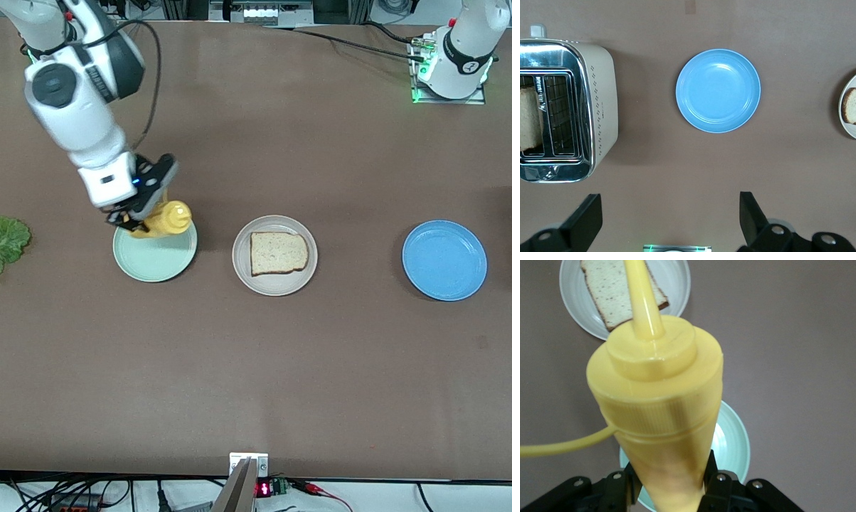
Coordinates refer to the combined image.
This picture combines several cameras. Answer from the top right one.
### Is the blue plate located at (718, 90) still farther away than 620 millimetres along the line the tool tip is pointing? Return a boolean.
false

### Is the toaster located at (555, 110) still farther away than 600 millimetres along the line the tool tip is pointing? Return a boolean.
false

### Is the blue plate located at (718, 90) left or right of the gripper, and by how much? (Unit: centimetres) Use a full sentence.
The horizontal offset in the image from the tool tip to the blue plate located at (718, 90) is 8.7 centimetres right.

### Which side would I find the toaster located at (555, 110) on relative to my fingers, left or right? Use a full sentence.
To center on the toaster located at (555, 110), the arm must translate left.

